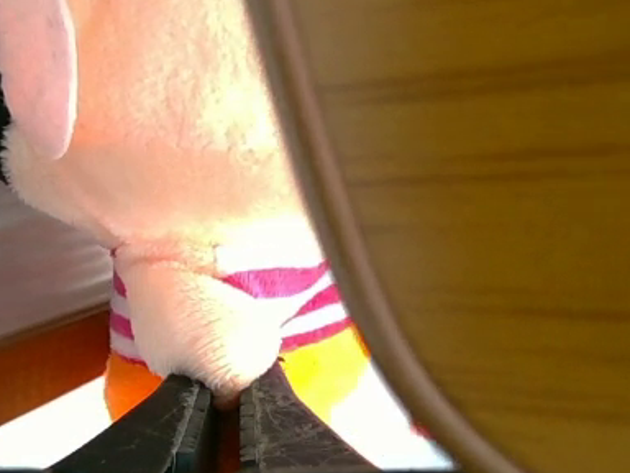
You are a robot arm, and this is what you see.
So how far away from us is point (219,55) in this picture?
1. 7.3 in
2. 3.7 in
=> 2
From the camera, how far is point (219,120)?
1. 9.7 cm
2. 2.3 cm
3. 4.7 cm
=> 1
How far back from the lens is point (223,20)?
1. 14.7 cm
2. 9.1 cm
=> 2
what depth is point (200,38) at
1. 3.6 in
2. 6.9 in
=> 1
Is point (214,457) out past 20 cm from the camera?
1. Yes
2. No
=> 2
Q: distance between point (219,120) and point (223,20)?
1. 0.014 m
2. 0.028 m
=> 1
